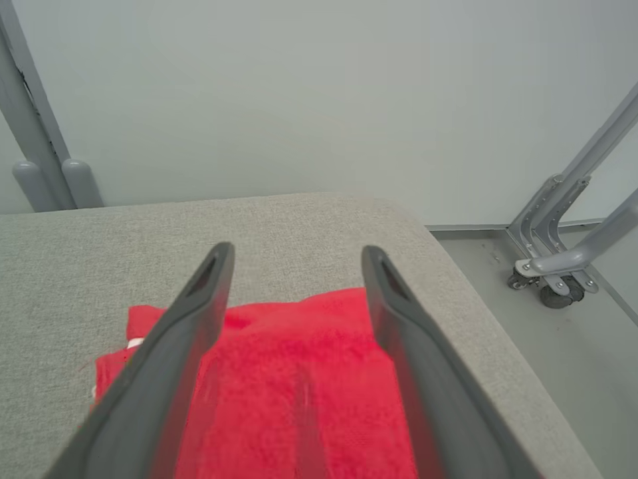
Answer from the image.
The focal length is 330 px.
Query: At which pixel can you see a caster, and how far away, in metres? Write unknown for anything that's not in the picture.
Result: 551,297, 0.724 meters
Query: What's the range from the camera to point 242,130 in metres? Number only.
Result: 0.526
Query: Where in the image can you see a grey post? Write unknown for anything that's not in the picture.
Result: 50,179
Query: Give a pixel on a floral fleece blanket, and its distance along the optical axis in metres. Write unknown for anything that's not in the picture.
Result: unknown
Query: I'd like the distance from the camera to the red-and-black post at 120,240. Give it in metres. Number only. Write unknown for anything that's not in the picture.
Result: unknown
